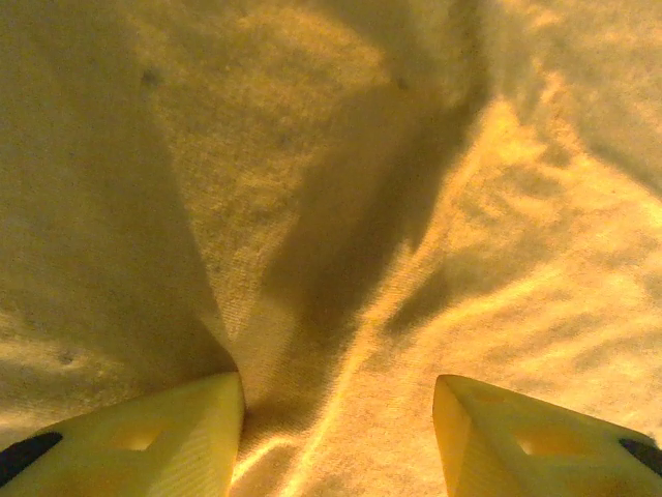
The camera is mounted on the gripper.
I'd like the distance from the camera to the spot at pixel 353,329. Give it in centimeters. 9.6 centimeters.
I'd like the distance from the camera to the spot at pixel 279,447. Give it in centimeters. 10.0 centimeters.
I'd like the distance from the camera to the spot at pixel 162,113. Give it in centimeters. 7.1 centimeters.
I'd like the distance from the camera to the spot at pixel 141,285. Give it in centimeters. 7.8 centimeters.
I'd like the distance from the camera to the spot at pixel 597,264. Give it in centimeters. 11.6 centimeters.
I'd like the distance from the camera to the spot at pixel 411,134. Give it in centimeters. 8.6 centimeters.
